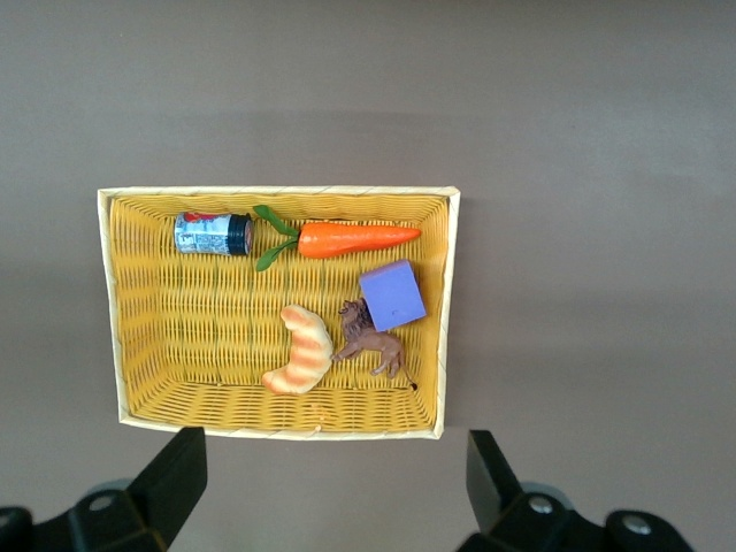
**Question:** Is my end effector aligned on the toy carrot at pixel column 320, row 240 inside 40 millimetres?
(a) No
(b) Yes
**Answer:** a

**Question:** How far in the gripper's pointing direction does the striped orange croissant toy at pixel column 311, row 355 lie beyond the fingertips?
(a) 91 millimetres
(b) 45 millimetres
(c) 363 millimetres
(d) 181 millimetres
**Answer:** c

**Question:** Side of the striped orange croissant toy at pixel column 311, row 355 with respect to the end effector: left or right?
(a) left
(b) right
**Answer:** a

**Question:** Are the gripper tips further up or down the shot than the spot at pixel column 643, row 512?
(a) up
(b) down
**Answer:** a

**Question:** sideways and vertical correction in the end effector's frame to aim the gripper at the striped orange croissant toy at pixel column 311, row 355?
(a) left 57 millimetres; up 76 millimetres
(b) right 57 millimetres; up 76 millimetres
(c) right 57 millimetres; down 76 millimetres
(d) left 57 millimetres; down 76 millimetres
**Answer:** d

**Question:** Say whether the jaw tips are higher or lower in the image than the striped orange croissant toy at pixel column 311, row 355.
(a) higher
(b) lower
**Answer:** b

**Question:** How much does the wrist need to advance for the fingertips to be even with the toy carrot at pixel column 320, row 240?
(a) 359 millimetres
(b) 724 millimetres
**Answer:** a

